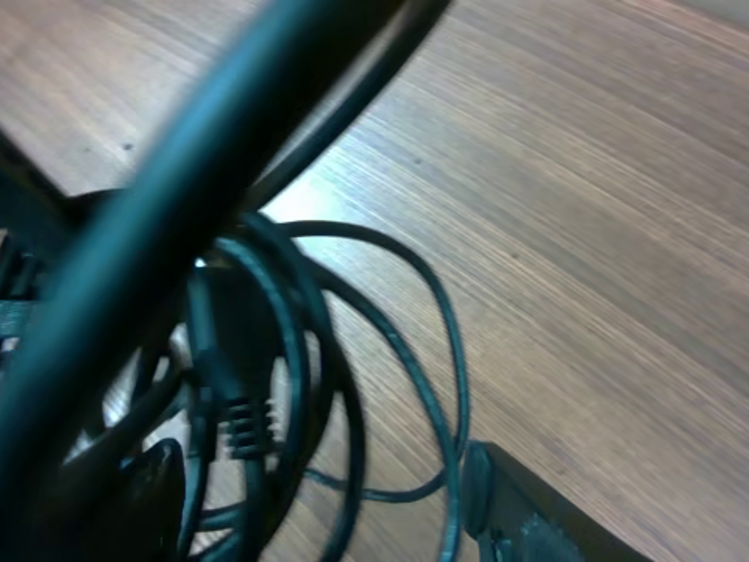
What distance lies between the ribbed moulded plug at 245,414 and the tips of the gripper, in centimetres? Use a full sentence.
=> The ribbed moulded plug at 245,414 lies roughly 2.1cm from the fingertips.
